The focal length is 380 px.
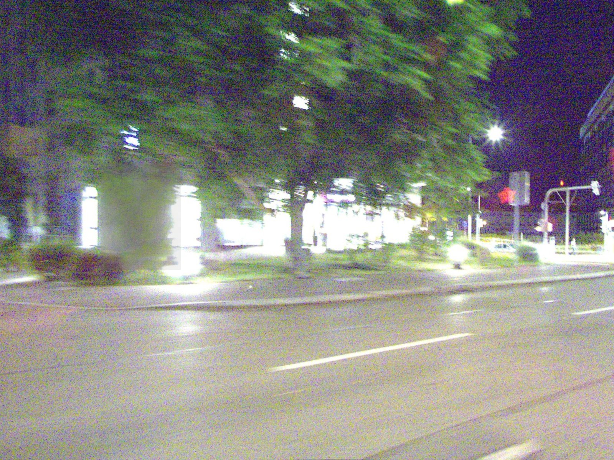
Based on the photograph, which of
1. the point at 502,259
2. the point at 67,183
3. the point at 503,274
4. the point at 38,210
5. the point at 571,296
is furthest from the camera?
the point at 38,210

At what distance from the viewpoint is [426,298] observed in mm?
7784

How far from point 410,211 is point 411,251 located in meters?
4.41

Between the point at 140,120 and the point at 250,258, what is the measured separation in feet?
26.8

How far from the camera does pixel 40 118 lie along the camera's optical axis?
2770 centimetres

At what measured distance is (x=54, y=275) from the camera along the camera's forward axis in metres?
12.3

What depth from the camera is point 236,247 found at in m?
20.7

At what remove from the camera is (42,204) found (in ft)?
91.3

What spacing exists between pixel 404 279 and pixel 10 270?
14.8 meters

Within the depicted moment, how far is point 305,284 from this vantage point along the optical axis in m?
8.73

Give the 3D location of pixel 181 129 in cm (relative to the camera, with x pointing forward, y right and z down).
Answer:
(768, -246, -191)

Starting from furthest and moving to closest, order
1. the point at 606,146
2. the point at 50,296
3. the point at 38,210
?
1. the point at 606,146
2. the point at 38,210
3. the point at 50,296

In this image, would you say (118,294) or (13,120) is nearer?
(118,294)

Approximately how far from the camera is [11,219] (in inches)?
1270

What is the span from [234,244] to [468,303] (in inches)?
637

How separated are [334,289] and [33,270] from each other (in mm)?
11927

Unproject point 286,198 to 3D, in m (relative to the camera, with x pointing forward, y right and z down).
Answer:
(11.64, -0.60, -0.92)

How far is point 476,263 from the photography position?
13.6 metres

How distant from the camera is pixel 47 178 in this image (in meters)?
27.1

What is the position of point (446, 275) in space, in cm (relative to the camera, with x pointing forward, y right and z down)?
(1059, 403, 127)

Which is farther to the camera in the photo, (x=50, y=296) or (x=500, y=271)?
(x=500, y=271)

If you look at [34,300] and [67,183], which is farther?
[67,183]

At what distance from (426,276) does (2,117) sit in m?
38.7
